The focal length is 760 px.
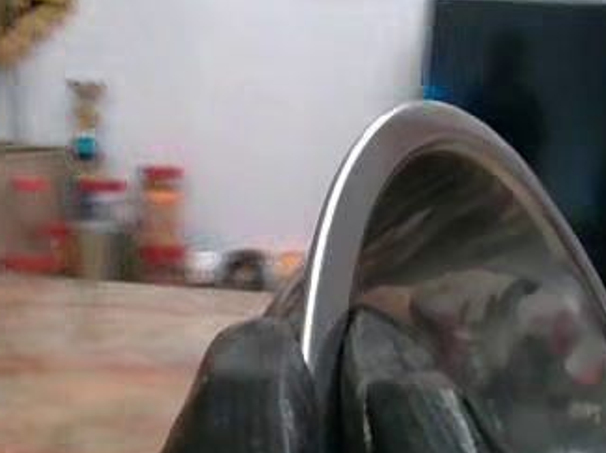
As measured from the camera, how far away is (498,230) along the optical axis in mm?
187

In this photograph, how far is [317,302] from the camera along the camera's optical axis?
9.4 centimetres

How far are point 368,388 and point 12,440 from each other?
0.535 metres

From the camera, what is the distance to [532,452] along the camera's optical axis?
0.202 meters

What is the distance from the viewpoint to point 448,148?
15.3cm

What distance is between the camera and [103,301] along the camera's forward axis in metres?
0.993

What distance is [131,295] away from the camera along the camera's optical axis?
40.45 inches

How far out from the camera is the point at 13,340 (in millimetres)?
797

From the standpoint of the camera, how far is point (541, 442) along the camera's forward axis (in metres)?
0.203

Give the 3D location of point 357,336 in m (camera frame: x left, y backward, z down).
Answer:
(-0.006, -0.090, 0.013)

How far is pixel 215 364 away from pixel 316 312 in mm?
19

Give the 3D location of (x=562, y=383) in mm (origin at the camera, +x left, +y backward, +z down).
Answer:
(-70, -206, 43)

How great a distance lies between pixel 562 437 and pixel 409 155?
0.366 ft

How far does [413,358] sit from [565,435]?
142 mm

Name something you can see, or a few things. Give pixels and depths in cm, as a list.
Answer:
- steel bowl (524, 386): 20.3 cm
